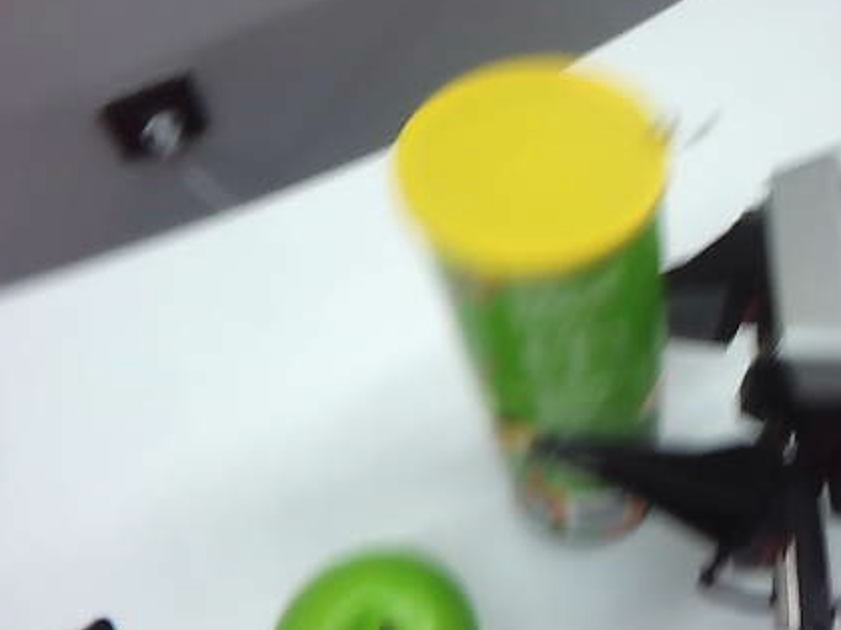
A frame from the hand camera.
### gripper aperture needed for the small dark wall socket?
8.9 cm.

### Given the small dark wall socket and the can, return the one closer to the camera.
The can.

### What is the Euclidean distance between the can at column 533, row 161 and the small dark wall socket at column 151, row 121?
78.7 cm.

